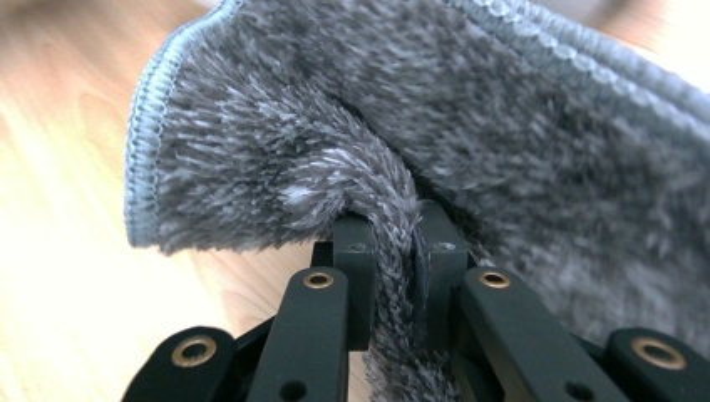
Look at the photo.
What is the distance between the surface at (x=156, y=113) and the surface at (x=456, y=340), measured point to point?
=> 8.0 cm
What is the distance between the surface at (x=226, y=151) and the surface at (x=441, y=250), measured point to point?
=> 5.2 cm
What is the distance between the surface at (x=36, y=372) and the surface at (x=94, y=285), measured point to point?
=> 4.4 cm
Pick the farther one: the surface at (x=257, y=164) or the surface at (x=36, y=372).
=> The surface at (x=36, y=372)
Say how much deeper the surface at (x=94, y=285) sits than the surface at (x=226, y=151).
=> 9.3 cm
